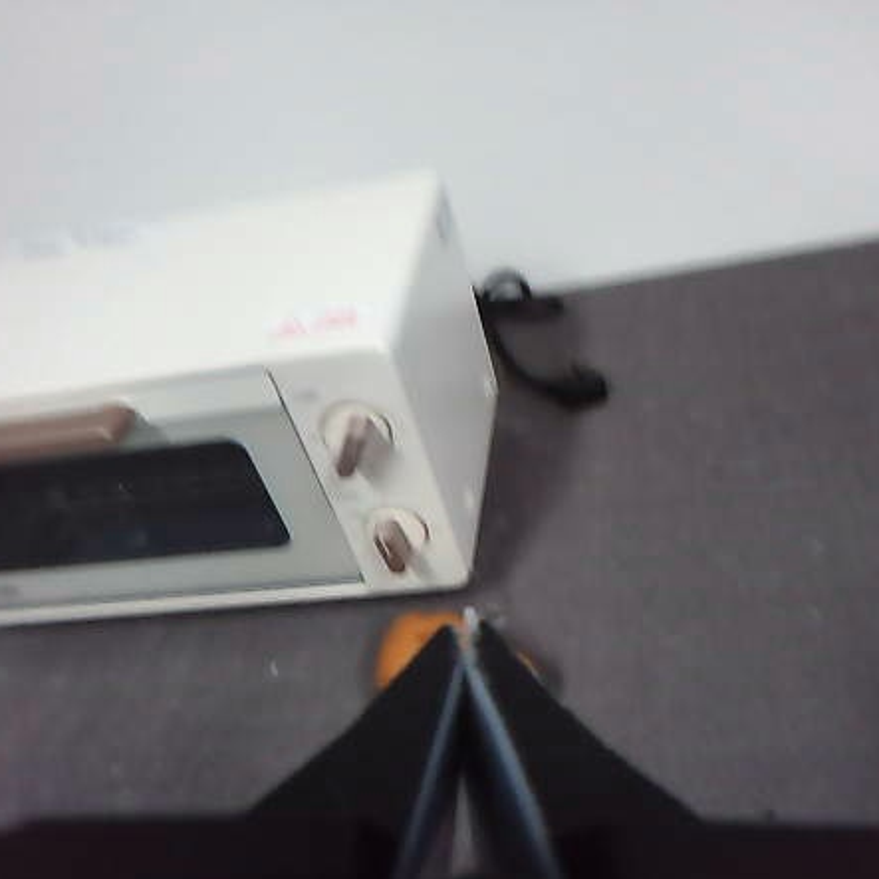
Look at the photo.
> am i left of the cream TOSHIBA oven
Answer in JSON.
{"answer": false}
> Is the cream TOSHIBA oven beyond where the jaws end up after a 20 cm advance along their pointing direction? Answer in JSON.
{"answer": true}
